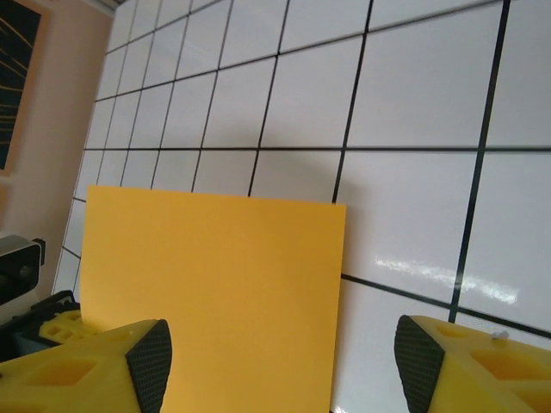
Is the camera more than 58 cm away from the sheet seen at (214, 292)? No.
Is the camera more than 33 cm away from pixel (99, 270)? No.
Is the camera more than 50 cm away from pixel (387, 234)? No.
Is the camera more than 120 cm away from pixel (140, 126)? No.
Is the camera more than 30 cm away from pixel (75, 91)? Yes.
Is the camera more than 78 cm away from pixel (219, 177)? No.
